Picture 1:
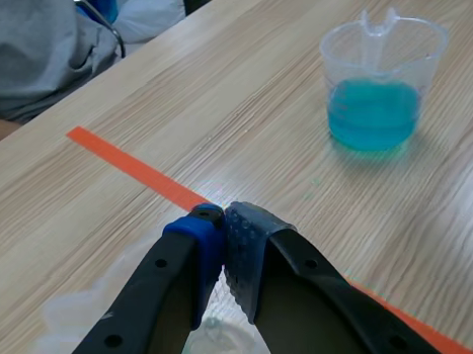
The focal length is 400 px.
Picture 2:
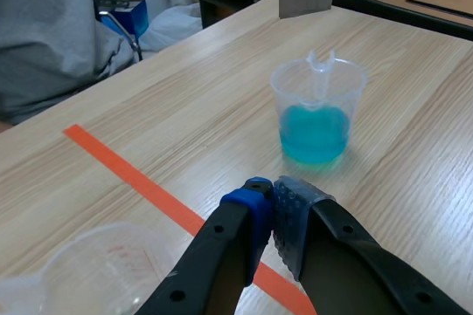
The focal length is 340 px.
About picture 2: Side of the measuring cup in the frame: right.
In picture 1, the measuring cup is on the right.
